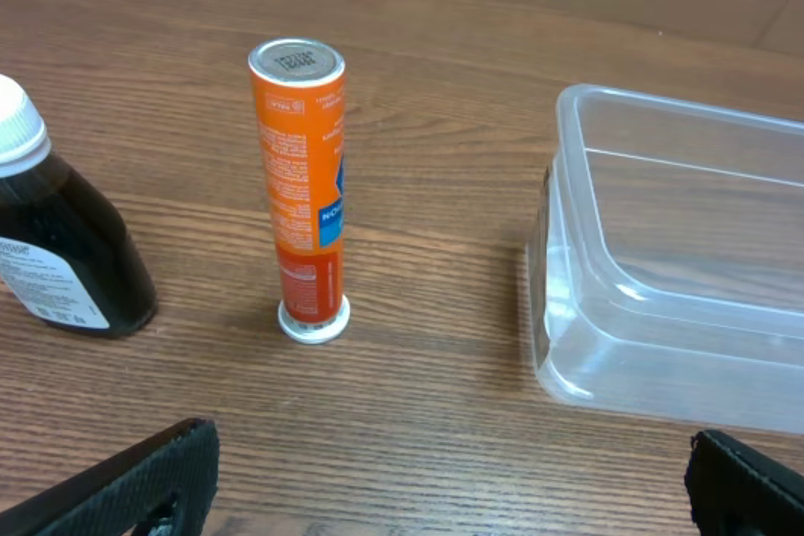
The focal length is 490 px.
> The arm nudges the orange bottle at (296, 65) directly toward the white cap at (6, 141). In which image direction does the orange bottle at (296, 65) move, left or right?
left
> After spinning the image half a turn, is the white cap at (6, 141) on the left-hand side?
no
